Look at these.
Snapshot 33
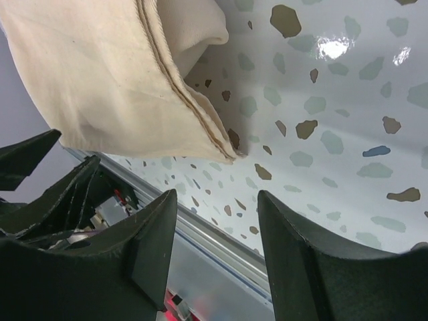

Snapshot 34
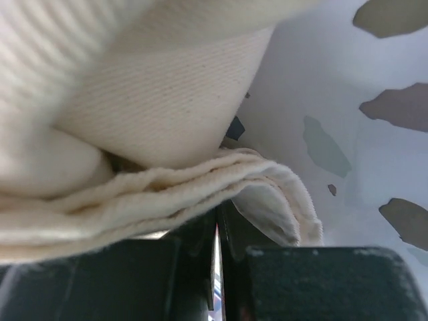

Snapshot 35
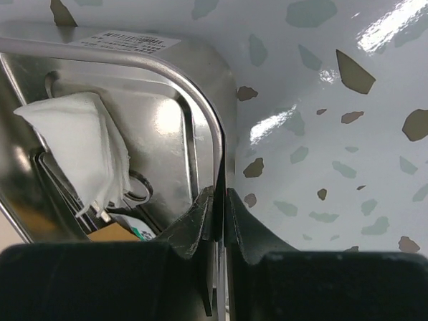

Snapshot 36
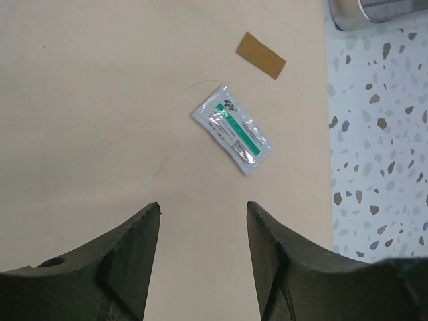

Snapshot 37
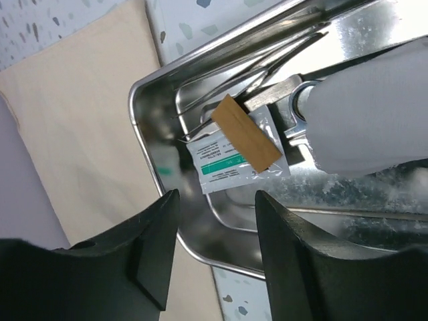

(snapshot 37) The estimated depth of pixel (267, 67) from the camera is 169 millimetres.
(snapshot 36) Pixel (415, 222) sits 425 millimetres from the camera.
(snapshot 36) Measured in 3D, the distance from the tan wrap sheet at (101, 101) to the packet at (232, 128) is 129 millimetres.
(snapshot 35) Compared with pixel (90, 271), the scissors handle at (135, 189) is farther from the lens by 171 millimetres.
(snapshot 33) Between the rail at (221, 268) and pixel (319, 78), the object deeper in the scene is the rail at (221, 268).
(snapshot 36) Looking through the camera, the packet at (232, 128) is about 277 millimetres away.
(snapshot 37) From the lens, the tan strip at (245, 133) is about 186 millimetres away.
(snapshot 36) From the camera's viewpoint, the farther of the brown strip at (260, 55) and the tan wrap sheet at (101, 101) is the brown strip.
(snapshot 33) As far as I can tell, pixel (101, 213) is 896 millimetres from the camera.
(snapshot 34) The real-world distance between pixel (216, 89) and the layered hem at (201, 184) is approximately 27 millimetres.
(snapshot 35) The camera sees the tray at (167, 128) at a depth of 171 millimetres.
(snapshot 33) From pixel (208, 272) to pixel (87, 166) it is 337 millimetres.
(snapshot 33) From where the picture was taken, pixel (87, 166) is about 263 millimetres away.
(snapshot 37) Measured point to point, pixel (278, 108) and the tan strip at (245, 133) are 28 millimetres apart.
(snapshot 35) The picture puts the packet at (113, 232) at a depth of 219 millimetres.
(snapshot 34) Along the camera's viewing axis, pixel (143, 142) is 66 millimetres out.
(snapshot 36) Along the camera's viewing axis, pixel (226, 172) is 285 millimetres out.
